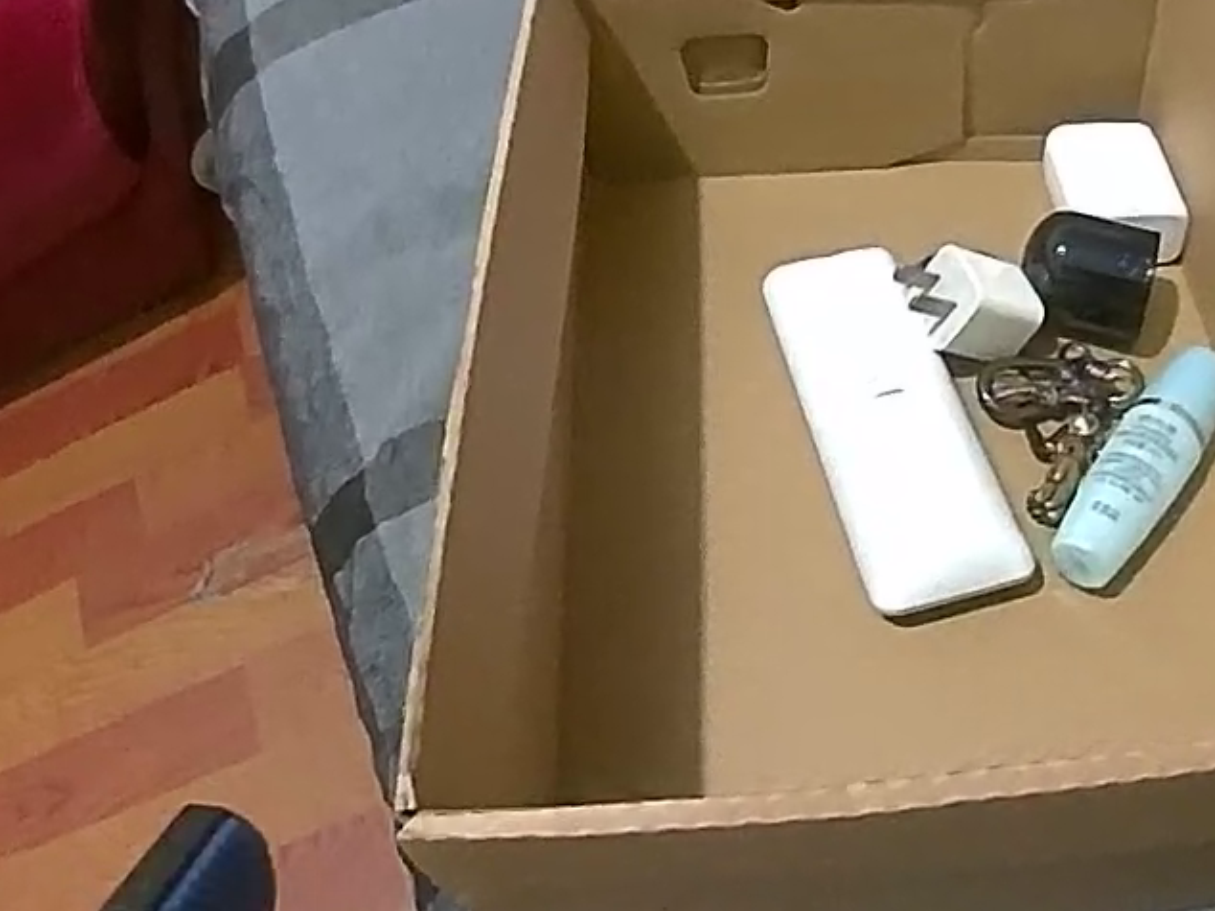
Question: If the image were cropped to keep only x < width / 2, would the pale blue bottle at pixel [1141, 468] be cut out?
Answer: yes

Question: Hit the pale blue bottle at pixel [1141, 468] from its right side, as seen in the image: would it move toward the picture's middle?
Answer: yes

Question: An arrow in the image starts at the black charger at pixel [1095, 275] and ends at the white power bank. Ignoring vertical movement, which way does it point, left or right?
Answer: left

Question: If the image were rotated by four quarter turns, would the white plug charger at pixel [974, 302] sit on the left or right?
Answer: right

